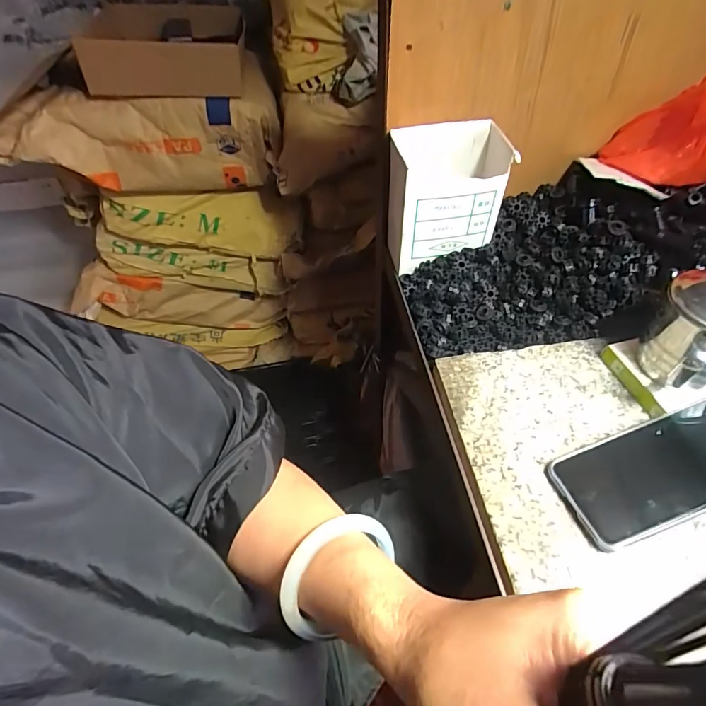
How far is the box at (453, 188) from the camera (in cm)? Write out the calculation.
Edges: (409, 126), (409, 273)
Physical size: about 17.1 cm
Size in the image = 273 - 126 = 147 px
Focal length: about 430 px
Distance = focal length * physical size / size in the image = 430 * 17.1 / 147 = 50.0 cm
